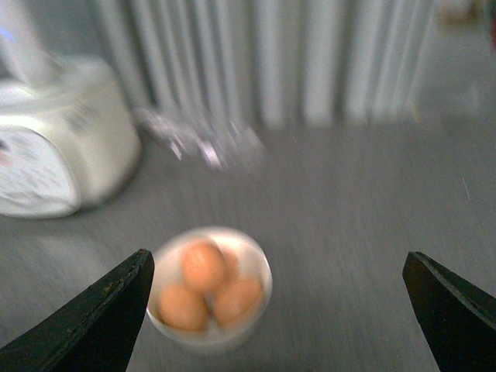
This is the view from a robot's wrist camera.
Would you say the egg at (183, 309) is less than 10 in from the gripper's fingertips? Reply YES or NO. YES
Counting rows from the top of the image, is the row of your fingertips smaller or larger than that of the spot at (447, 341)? smaller
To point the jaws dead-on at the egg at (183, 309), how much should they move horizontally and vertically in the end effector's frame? left 6.5 cm, then down 15.5 cm
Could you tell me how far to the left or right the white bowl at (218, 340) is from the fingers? left 3.3 cm
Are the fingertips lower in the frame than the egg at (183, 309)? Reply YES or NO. NO
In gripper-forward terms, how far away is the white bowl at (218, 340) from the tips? 7.9 cm
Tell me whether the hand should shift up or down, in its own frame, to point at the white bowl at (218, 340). down
